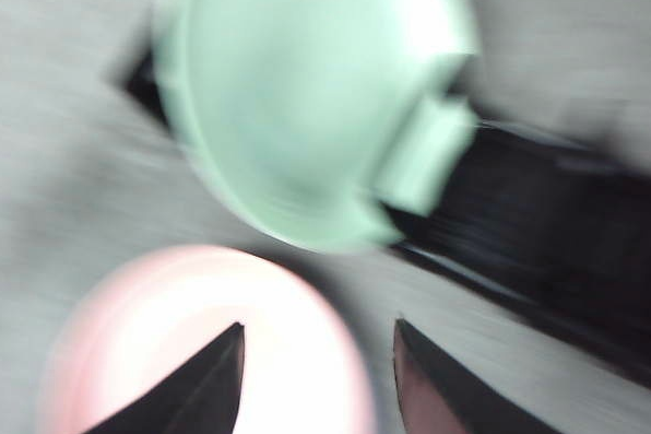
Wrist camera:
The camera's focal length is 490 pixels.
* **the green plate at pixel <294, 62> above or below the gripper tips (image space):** above
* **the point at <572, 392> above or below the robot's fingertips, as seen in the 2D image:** below
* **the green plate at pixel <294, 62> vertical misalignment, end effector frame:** up: 0.053 metres
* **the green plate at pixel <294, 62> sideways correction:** left: 0.014 metres
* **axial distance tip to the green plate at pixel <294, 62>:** 0.199 metres
